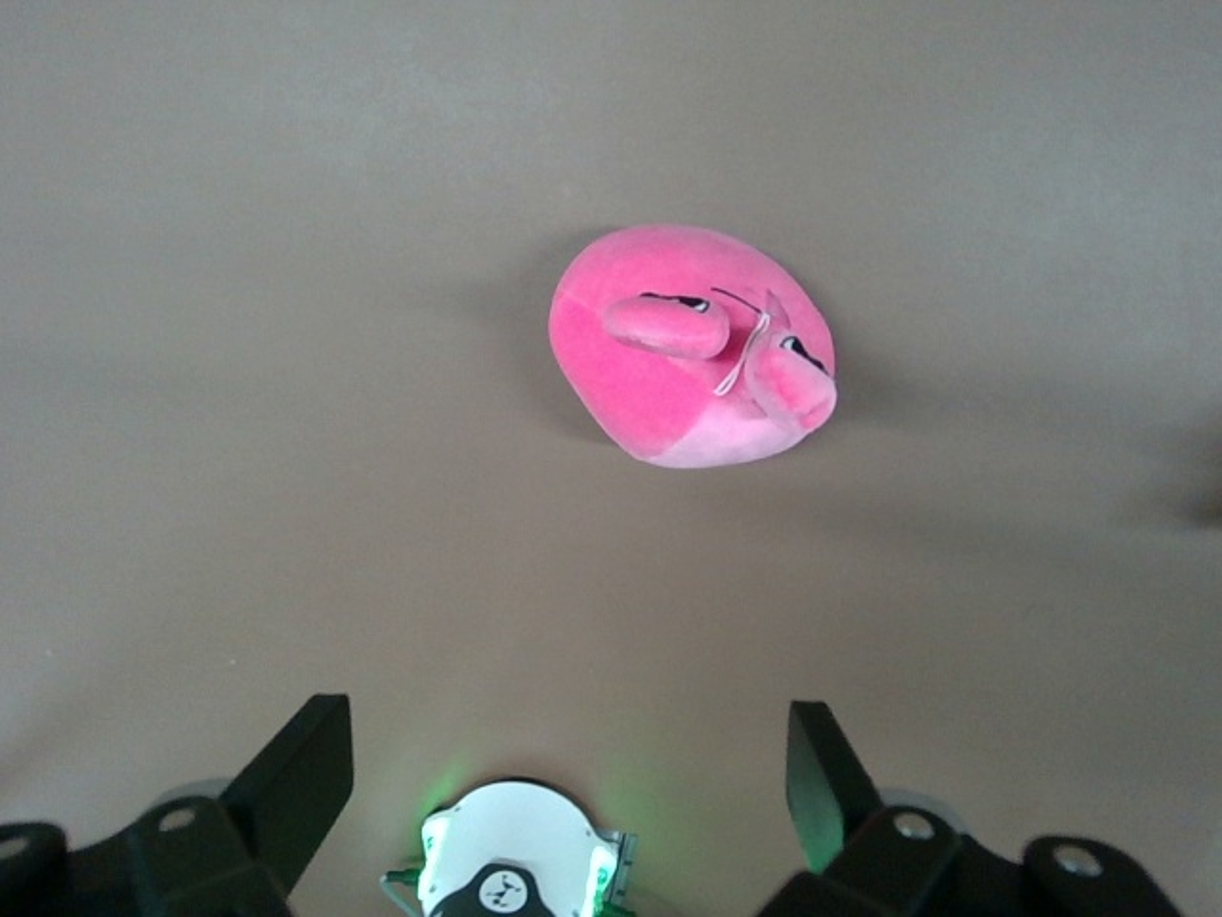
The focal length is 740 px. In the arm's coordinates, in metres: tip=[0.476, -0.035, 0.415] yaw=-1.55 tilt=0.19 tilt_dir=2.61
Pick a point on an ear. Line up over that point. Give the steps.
Ear: at (652, 323)
Where the gripper would land: (647, 450)
Error right in the picture ≈ 0.008 m
Error up in the picture ≈ 0.080 m
Picture right, in the arm's axes = (cos(yaw), sin(yaw)) = (cos(-1.55), sin(-1.55)) = (0.021, -1.000)
Picture up, in the arm's axes = (-sin(yaw), cos(yaw)) = (1.000, 0.021)
Move = error right × picture right + error up × picture up = 0.008 × (0.021, -1.000) + 0.080 × (1.000, 0.021) = (0.080, -0.006) m
New position = tip + move = (0.476, -0.035) + (0.080, -0.006) = (0.556, -0.041) m
Distance to move = √(0.080² + (-0.006)²) = 0.080 m
Lined up before the move (within 0.02 m)? 0.080 ≥ 0.02, so no
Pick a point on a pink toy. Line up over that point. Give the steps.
Pink toy: at (694, 348)
Where the gripper would land: (647, 450)
Error right in the picture ≈ 0.028 m
Error up in the picture ≈ 0.068 m
Picture right, in the arm's axes = (cos(yaw), sin(yaw)) = (cos(-1.55), sin(-1.55)) = (0.021, -1.000)
Picture up, in the arm's axes = (-sin(yaw), cos(yaw)) = (1.000, 0.021)
Move = error right × picture right + error up × picture up = 0.028 × (0.021, -1.000) + 0.068 × (1.000, 0.021) = (0.069, -0.027) m
New position = tip + move = (0.476, -0.035) + (0.069, -0.027) = (0.545, -0.062) m
Distance to move = √(0.069² + (-0.027)²) = 0.074 m
Lined up before the move (within 0.02 m)? 0.074 ≥ 0.02, so no
